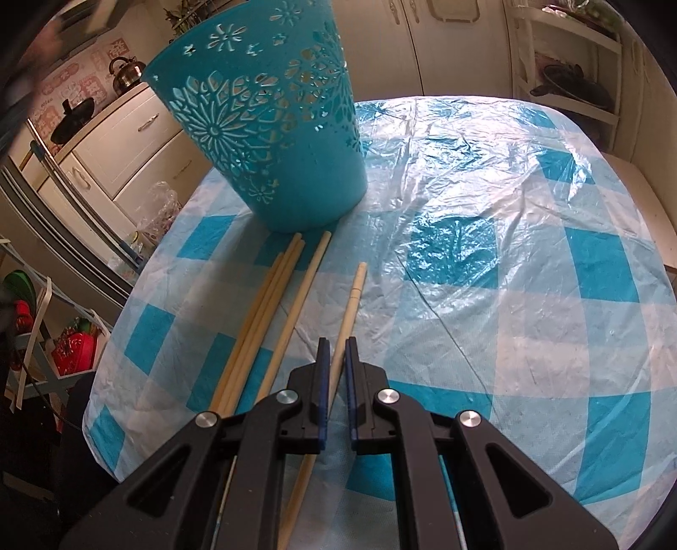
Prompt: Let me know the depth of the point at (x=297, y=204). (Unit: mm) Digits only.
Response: 178

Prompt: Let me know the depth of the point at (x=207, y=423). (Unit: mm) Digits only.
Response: 65

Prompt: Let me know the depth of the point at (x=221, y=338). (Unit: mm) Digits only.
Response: 170

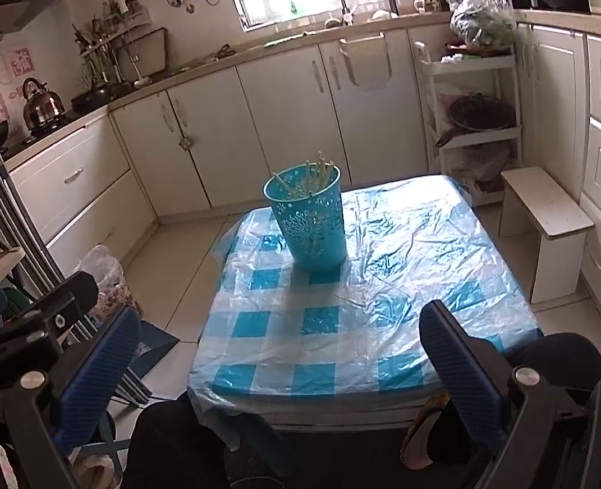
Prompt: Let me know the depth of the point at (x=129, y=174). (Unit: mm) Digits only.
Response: 1660

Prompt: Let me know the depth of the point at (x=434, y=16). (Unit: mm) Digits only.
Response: 1086

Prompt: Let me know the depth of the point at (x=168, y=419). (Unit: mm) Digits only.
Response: 447

